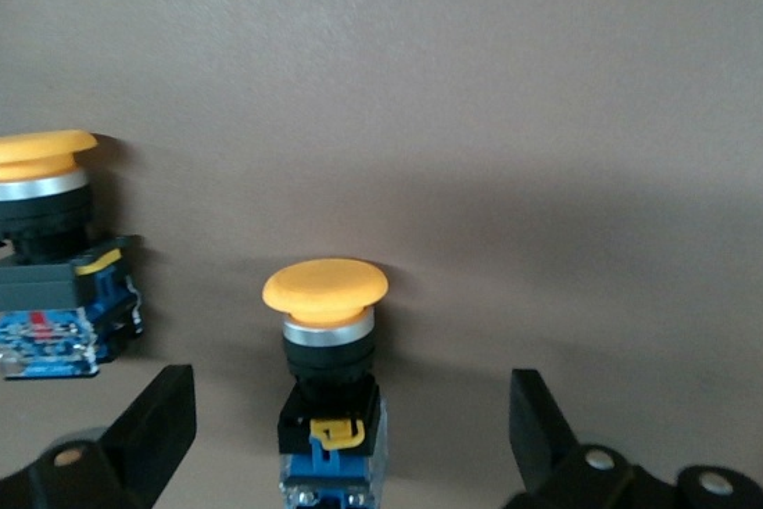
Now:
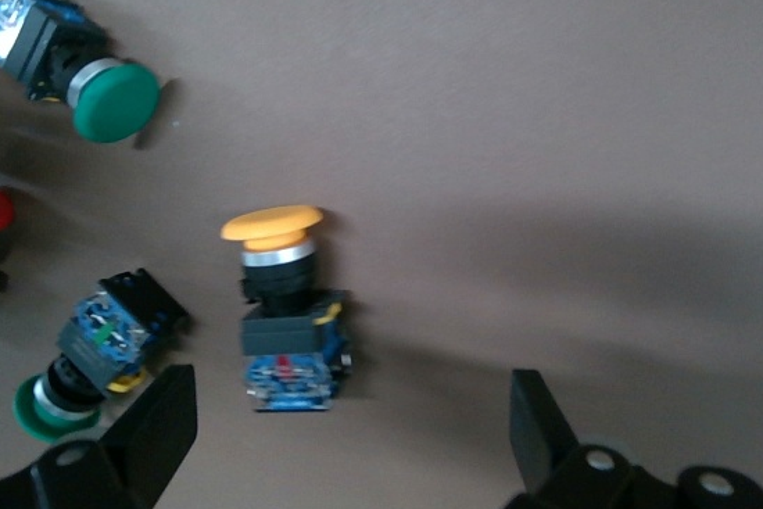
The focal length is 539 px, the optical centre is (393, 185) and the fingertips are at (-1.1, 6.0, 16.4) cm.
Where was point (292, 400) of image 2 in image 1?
[50, 364]
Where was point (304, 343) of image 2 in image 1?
[63, 297]
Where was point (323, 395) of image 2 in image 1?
[90, 359]
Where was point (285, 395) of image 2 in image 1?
[41, 360]
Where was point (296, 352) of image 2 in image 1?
[53, 308]
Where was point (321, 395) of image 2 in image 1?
[86, 359]
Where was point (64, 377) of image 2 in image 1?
out of view
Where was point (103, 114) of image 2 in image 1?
out of view
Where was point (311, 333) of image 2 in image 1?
[72, 284]
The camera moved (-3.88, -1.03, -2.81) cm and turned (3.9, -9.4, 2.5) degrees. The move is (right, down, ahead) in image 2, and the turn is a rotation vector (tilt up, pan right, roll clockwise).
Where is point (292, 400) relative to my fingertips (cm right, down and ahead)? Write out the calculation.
In image 1: (50, 364)
Lens distortion: small
With the camera's turn undone = (50, 364) rotated by (-3.9, 9.4, -2.5) degrees = (165, 401)
Parallax in x = 165 − 292 = -127 px
Pixels from centre = 165 − 393 = -228 px
Depth = (focal length × move right − pixels from centre × move ahead) / parallax = (539 × (-3.88) − (-228) × (-2.81)) / (-127) = (-2091.32 − 640.68) / (-127) = -2732 / (-127) = 21.5 cm
Right of the camera = (x − centre x) × depth / focal length = (292 − 393) × 21.5 / 539 = -4.0 cm
Down from the camera = (y − centre y) × depth / focal length = (400 − 185) × 21.5 / 539 = 8.6 cm
Offset = (right, down, depth) − fingertips = (-4.0, 8.6, 21.5) − (-1.1, 6.0, 16.4) = (-2.9, 2.6, 5.1) cm
Between the fingers? no
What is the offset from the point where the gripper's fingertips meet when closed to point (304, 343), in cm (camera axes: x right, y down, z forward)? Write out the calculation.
In image 1: (63, 297)
Lens distortion: small
With the camera's turn undone = (63, 297) rotated by (-3.9, 9.4, -2.5) degrees = (176, 337)
Parallax in x = 176 − 304 = -128 px
Pixels from centre = 176 − 393 = -217 px
Depth = (focal length × move right − pixels from centre × move ahead) / parallax = (539 × (-3.88) − (-217) × (-2.81)) / (-128) = (-2091.32 − 609.77) / (-128) = -2701.09 / (-128) = 21.1 cm
Right of the camera = (x − centre x) × depth / focal length = (304 − 393) × 21.1 / 539 = -3.5 cm
Down from the camera = (y − centre y) × depth / focal length = (343 − 185) × 21.1 / 539 = 6.2 cm
Offset = (right, down, depth) − fingertips = (-3.5, 6.2, 21.1) − (-1.1, 6.0, 16.4) = (-2.4, 0.2, 4.7) cm
Between the fingers? no
